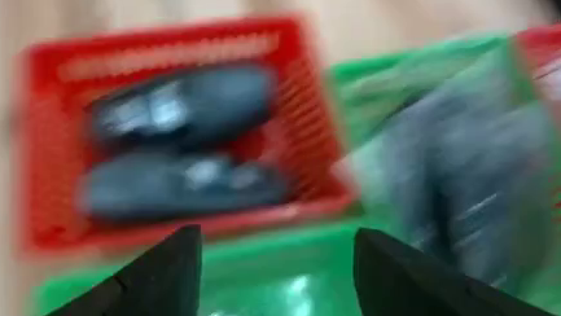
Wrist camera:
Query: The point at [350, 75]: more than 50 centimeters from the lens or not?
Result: No
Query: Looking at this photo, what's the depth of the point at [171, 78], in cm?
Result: 22.7 centimeters from the camera.
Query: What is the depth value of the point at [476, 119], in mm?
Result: 204 millimeters, roughly.
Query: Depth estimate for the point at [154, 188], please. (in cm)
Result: Around 19.8 centimeters.
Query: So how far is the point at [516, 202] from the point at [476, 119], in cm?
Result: I get 4.8 centimeters.
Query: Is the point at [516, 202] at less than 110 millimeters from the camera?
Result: No
